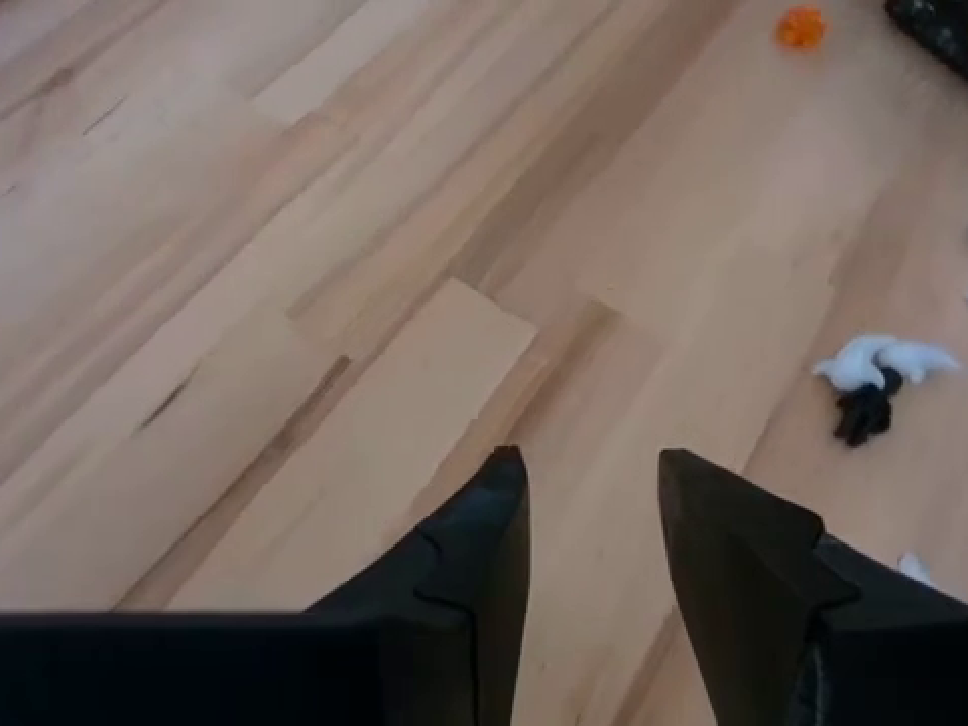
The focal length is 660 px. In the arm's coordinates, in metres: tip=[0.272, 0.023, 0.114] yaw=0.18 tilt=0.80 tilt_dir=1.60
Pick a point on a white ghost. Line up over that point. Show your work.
White ghost: pixel (850, 370)
Where the gripper would land: (522, 582)
Gap right in the picture ≈ 0.126 m
Gap up in the picture ≈ 0.080 m
Picture right, in the arm's axes = (cos(yaw), sin(yaw)) = (cos(0.18), sin(0.18)) = (0.984, 0.179)
Picture up, in the arm's axes = (-sin(yaw), cos(yaw)) = (-0.179, 0.984)
Move = gap right × picture right + gap up × picture up = 0.126 × (0.984, 0.179) + 0.080 × (-0.179, 0.984) = (0.110, 0.101) m
Target = tip + move = (0.272, 0.023) + (0.110, 0.101) = (0.382, 0.124) m
Distance to move = √(0.110² + 0.101²) = 0.149 m
Lined up already (within 0.02 m)? 0.149 ≥ 0.02, so no
